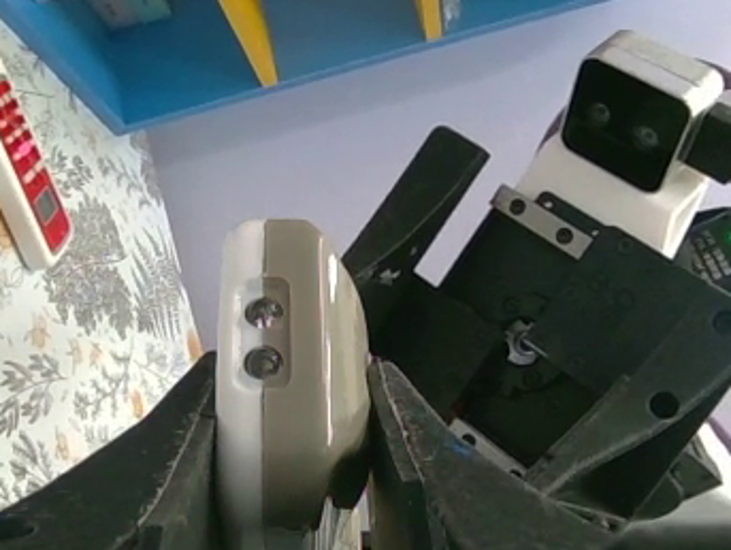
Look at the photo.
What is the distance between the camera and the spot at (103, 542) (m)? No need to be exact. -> 0.07
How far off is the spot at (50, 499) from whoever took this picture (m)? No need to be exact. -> 0.08
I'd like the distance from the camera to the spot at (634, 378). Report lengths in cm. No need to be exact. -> 25
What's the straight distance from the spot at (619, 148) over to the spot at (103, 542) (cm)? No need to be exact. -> 26
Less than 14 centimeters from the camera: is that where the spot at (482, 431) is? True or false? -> False
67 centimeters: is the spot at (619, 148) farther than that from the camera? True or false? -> False
